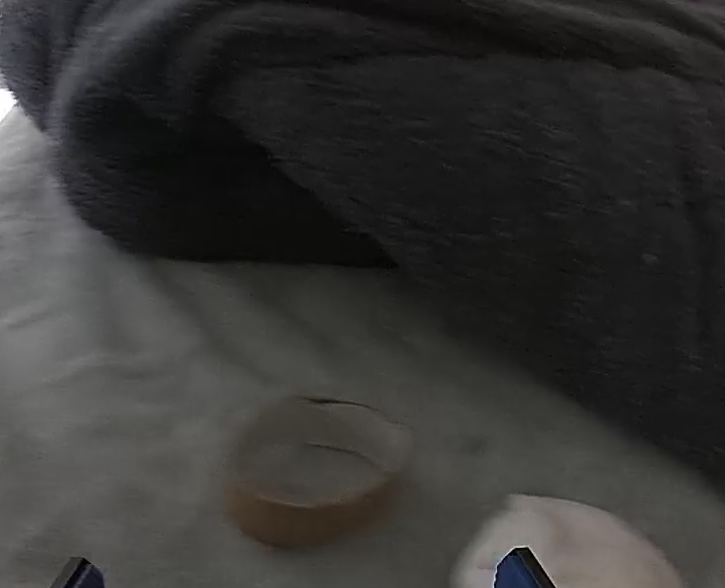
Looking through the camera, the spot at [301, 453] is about twenty centimetres away.
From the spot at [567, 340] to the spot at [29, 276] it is twenty-three centimetres.
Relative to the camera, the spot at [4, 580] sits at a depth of thirteen centimetres.
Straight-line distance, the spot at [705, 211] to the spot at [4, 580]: twenty-six centimetres.
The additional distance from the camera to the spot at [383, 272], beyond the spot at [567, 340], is eight centimetres.
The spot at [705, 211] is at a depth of twenty centimetres.
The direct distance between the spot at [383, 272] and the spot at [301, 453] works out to twelve centimetres.
